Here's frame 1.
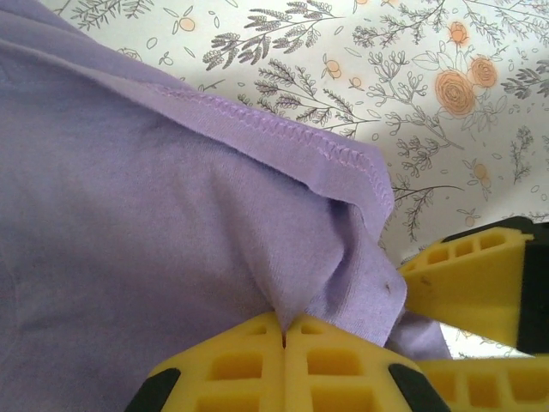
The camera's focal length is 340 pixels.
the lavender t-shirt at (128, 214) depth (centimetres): 14.7
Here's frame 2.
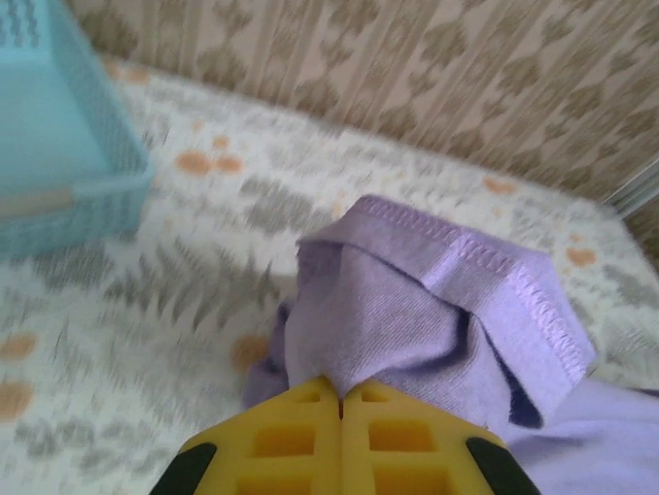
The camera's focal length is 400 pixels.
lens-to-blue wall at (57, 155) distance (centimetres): 39.3
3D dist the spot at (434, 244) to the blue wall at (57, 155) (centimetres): 42.5
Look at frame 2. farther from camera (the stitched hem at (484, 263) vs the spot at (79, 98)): spot at (79, 98)
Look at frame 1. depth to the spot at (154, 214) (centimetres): 14.7
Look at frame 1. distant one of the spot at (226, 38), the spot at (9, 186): spot at (226, 38)
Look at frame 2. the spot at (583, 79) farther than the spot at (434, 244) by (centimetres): 52.0
